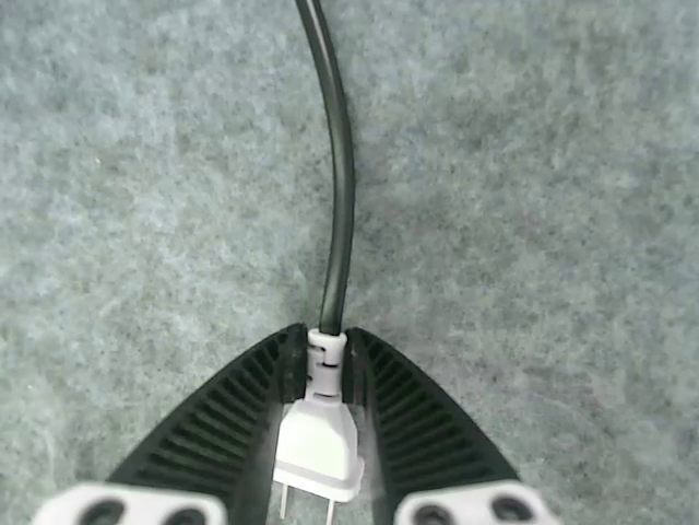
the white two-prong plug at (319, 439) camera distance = 11.9 cm
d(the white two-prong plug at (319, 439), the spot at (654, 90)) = 11.3 cm
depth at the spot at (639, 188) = 11.7 cm
